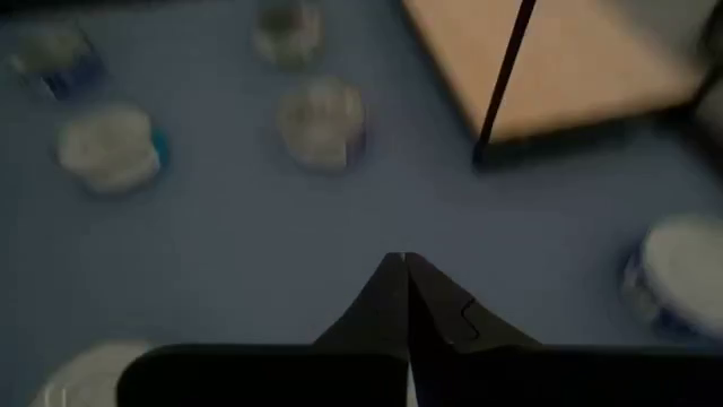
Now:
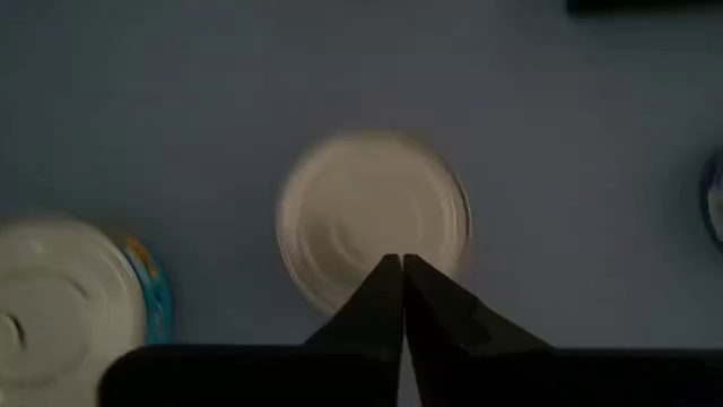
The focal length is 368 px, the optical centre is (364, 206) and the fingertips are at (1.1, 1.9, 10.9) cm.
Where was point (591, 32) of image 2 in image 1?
[497, 182]
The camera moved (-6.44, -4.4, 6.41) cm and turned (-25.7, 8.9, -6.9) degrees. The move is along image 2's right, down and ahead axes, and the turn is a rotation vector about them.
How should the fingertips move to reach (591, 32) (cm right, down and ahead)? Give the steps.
Same point in image 1: (497, 182)
Lens distortion: small
Without the rotation = (497, 182) rotated by (25.7, -8.9, 6.9) degrees = (460, 20)
Shift in x = 460 - 591 = -131 px
Pixels from centre = 460 - 364 = 96 px
Depth = (focal length · move right - pixels from centre · move ahead) / shift = (368 · (-6.44) - 96 · 6.41) / (-131) = (-2369.92 - 615.36) / (-131) = -2985.28 / (-131) = 22.8 cm
Right of the camera ≈ 14.3 cm
Down from the camera ≈ -10.9 cm
From the fingertips = (right, down, depth) - fingertips = (14.3, -10.9, 22.8) - (1.1, 1.9, 10.9) = (13.2, -12.8, 11.9) cm
Between the fingers? no
